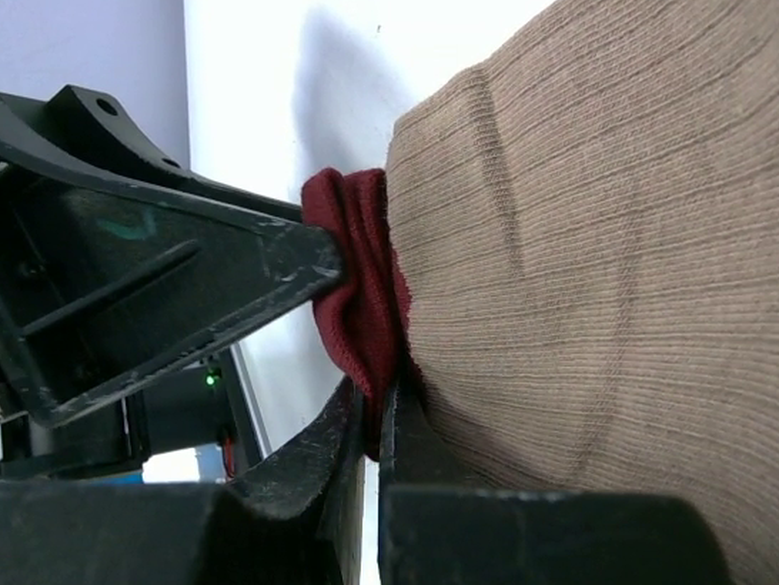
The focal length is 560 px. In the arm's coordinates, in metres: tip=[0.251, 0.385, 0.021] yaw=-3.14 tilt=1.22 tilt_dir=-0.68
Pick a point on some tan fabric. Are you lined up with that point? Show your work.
Tan fabric: pixel (618, 196)
Where the gripper would land, going straight down: (413, 379)
Error right in the picture ~ 0.066 m
Error up in the picture ~ 0.051 m
Picture right, in the arm's axes = (cos(yaw), sin(yaw)) = (cos(-3.14), sin(-3.14)) = (-1.000, -0.002)
Picture up, in the arm's axes = (-sin(yaw), cos(yaw)) = (0.002, -1.000)
Move = error right * picture right + error up * picture up = 0.066 * (-1.000, -0.002) + 0.051 * (0.002, -1.000) = (-0.066, -0.051) m
Goal = tip + move = (0.251, 0.385) + (-0.066, -0.051) = (0.185, 0.334) m
Distance to move = sqrt((-0.066)**2 + (-0.051)**2) = 0.083 m
Lined up (within 0.02 m)? 0.083 >= 0.02, so no
